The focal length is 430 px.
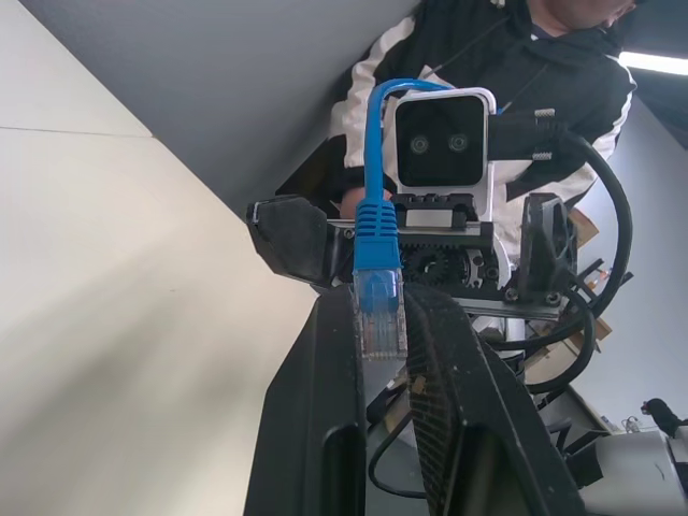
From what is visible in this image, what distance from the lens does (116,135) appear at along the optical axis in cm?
50.4

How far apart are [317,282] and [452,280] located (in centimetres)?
5.6

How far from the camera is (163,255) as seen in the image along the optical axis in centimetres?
40.2

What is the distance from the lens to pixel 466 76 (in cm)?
77.7

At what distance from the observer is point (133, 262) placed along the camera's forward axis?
0.363 m

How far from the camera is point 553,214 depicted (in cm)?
15.7

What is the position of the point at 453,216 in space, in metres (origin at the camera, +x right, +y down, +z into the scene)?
(0.045, -0.018, 0.177)

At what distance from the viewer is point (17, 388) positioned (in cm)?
21.6

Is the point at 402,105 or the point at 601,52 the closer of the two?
the point at 402,105

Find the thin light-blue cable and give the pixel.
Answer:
(378, 253)

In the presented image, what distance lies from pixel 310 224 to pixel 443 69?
0.727 metres

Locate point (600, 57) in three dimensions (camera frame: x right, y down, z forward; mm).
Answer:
(470, -371, 767)

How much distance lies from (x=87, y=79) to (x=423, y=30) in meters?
0.573

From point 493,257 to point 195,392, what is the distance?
24.1cm

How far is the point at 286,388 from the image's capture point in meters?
0.067

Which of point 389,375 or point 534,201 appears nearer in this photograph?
point 389,375

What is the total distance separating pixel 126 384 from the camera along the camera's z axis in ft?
0.894

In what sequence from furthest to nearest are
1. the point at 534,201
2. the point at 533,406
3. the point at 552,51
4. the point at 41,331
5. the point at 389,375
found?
the point at 552,51 → the point at 41,331 → the point at 534,201 → the point at 389,375 → the point at 533,406
